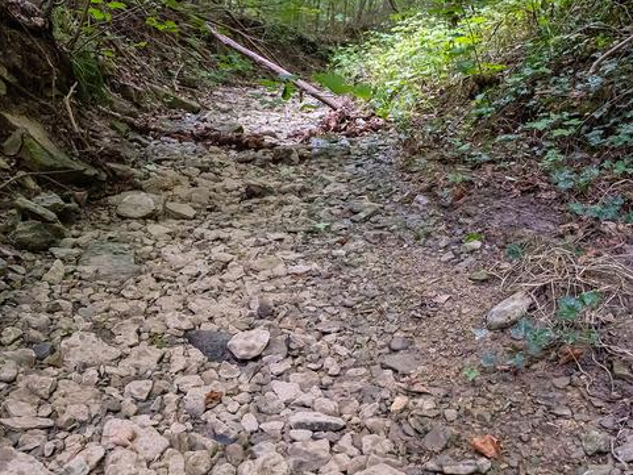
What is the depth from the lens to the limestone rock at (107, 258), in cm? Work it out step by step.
Edge pixels: (77, 262), (138, 266)
Actual span parallel to the image plane ≈ 32.2 cm
Apparent span = √((138 − 77)² + (266 − 262)²) = 61 px
Focal length ≈ 570 px
Depth = focal length × actual span / apparent span = 570 × 32.2 / 61 = 300.9 cm
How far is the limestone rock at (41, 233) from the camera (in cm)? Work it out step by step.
Edge pixels: (13, 230), (63, 237)
Actual span parallel to the image plane ≈ 26.5 cm
Apparent span = √((63 − 13)² + (237 − 230)²) = 50 px
Depth = focal length × actual span / apparent span = 570 × 26.5 / 50 = 302.1 cm
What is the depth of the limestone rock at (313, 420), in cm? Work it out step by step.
Edge pixels: (288, 418), (345, 425)
Actual span parallel to the image plane ≈ 19.8 cm
Apparent span = √((345 − 288)² + (425 − 418)²) = 57 px
Depth = focal length × actual span / apparent span = 570 × 19.8 / 57 = 198.0 cm
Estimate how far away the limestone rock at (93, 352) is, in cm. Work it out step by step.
Edge pixels: (58, 352), (120, 351)
Actual span parallel to the image plane ≈ 24.9 cm
Apparent span = √((120 − 58)² + (352 − 351)²) = 62 px
Depth = focal length × actual span / apparent span = 570 × 24.9 / 62 = 228.9 cm
